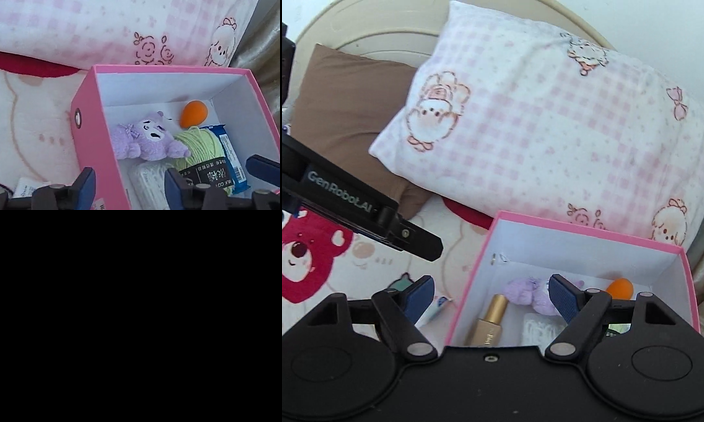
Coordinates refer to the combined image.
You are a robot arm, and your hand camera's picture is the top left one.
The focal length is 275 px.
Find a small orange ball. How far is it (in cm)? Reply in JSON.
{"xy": [193, 113], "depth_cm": 43.8}
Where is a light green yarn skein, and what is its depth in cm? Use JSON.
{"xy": [200, 146], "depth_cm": 35.7}
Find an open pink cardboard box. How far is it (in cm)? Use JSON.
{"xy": [90, 148], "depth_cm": 30.9}
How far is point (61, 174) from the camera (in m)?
0.330
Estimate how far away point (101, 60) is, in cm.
40.3
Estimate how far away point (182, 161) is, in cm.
36.4
